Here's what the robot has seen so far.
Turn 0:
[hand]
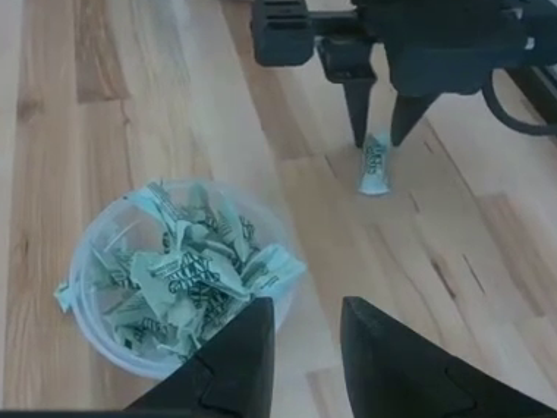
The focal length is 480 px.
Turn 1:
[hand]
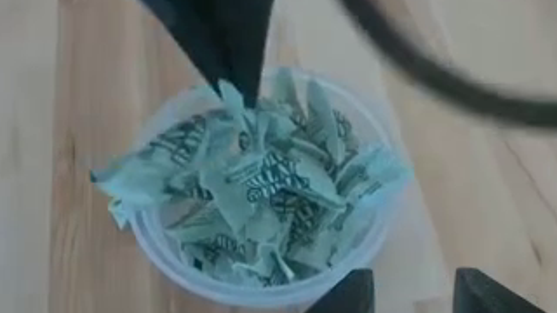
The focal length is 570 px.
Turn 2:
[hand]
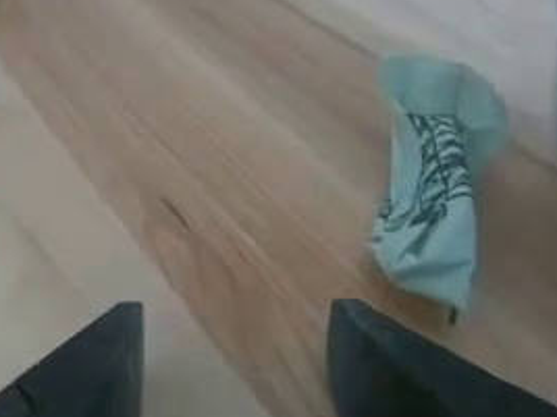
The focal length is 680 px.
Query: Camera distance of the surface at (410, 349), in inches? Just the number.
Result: 3.6
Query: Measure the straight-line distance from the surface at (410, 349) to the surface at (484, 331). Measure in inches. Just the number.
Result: 0.6
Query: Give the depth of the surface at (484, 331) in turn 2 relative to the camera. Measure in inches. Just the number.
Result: 4.0
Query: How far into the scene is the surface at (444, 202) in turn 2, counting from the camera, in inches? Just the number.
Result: 4.0
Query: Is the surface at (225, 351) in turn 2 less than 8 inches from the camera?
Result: Yes
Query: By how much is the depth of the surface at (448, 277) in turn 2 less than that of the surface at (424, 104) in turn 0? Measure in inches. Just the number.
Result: 8.8
